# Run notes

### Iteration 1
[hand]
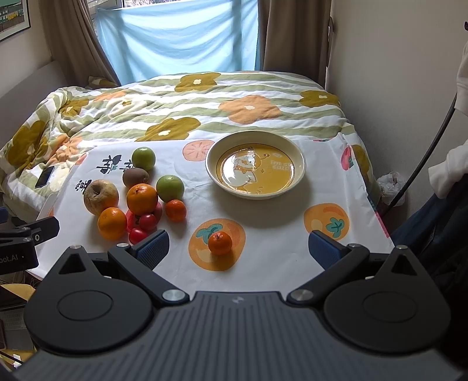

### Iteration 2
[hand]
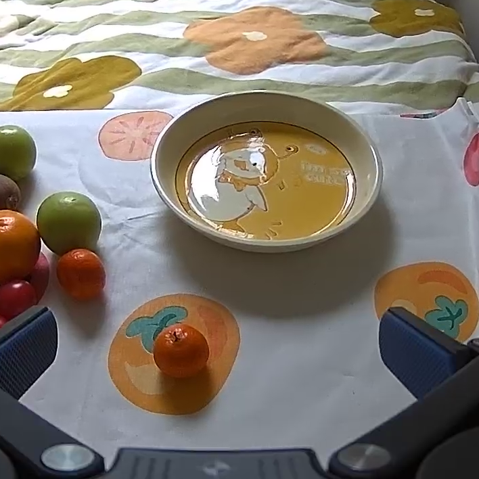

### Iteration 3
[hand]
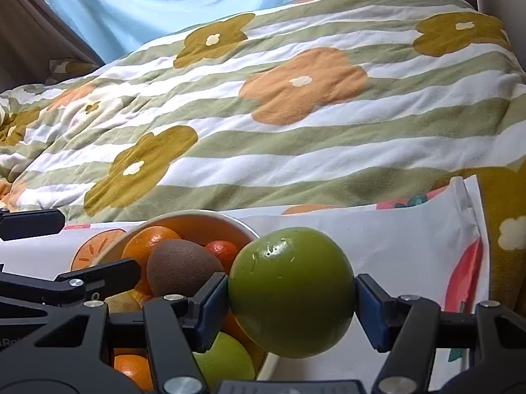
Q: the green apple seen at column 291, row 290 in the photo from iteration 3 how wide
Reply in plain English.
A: My estimate is 46 millimetres.
